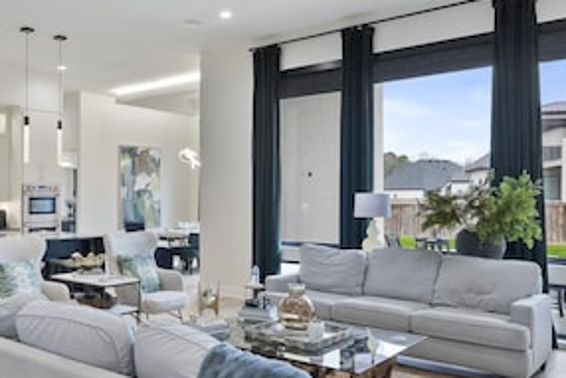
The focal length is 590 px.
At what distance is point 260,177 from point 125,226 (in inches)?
172

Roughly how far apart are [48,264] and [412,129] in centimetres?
426

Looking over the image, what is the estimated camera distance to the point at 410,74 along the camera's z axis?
21.3ft

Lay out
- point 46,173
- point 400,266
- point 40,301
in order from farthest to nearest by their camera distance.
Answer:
1. point 46,173
2. point 400,266
3. point 40,301

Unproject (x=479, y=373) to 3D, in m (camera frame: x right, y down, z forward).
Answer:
(1.44, 1.40, 4.81)

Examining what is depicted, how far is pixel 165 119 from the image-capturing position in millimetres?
11478

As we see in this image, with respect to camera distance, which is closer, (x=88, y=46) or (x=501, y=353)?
(x=501, y=353)

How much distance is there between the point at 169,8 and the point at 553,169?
4008 millimetres

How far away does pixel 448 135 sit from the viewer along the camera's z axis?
6569mm

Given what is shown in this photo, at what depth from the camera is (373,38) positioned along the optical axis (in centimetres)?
666

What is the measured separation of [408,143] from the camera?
6818mm

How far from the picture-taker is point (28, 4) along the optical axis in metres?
5.68

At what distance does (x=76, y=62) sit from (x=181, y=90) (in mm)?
2861

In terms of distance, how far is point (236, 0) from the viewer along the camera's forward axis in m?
5.95

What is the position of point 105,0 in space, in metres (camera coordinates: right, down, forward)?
(-1.78, -1.88, 5.70)

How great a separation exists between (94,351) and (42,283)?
3.21 meters

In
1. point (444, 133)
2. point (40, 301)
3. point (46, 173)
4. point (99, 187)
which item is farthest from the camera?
point (99, 187)

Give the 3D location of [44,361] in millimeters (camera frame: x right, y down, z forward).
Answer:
(-913, 659, 2126)

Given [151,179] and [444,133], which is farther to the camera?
[151,179]

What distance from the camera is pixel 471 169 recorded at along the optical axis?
632cm

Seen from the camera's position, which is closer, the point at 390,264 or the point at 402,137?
the point at 390,264

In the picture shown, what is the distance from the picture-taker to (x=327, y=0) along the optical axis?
240 inches

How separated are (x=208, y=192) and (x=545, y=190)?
3942 millimetres
